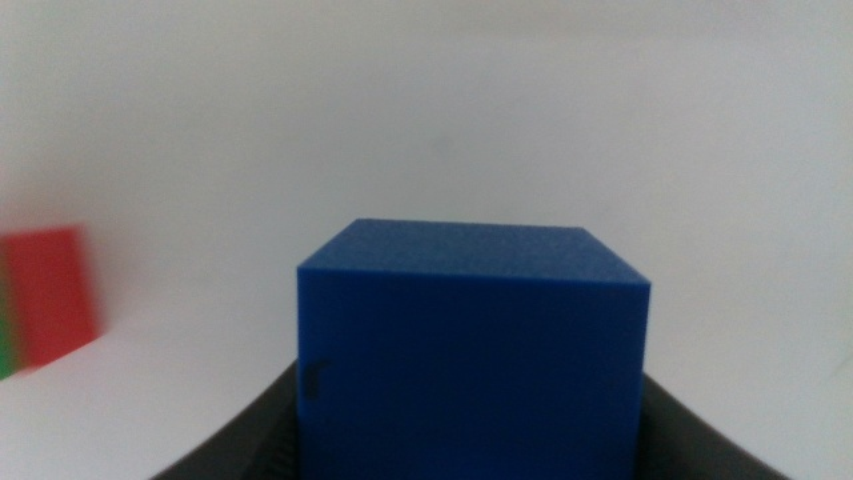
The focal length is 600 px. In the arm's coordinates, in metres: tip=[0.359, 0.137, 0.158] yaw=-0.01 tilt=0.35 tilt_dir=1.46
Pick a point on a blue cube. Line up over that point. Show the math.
Blue cube: pixel (465, 360)
Where the gripper would land: (454, 405)
Gap right in the image ≈ 0.000 m
Gap up in the image ≈ 0.014 m
Image right, in the arm's axes = (cos(yaw), sin(yaw)) = (cos(-0.01), sin(-0.01)) = (1.000, -0.010)
Image up, in the arm's axes = (-sin(yaw), cos(yaw)) = (0.010, 1.000)
Move = gap right × image right + gap up × image up = 0.000 × (1.000, -0.010) + 0.014 × (0.010, 1.000) = (0.000, 0.014) m
Goal = tip + move = (0.359, 0.137) + (0.000, 0.014) = (0.359, 0.151) m
Length of the move = √(0.000² + 0.014²) = 0.014 m
Already lined up (within 0.02 m)? 0.014 < 0.02, so yes
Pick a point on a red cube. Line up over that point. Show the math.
Red cube: pixel (49, 294)
Where the gripper would land: (454, 405)
Gap right in the image ≈ -0.147 m
Gap up in the image ≈ 0.013 m
Image right, in the arm's axes = (cos(yaw), sin(yaw)) = (cos(-0.01), sin(-0.01)) = (1.000, -0.010)
Image up, in the arm's axes = (-sin(yaw), cos(yaw)) = (0.010, 1.000)
Move = gap right × image right + gap up × image up = -0.147 × (1.000, -0.010) + 0.013 × (0.010, 1.000) = (-0.147, 0.014) m
Goal = tip + move = (0.359, 0.137) + (-0.147, 0.014) = (0.212, 0.151) m
Length of the move = √((-0.147)² + 0.014²) = 0.148 m
Already lined up (within 0.02 m)? 0.148 ≥ 0.02, so no
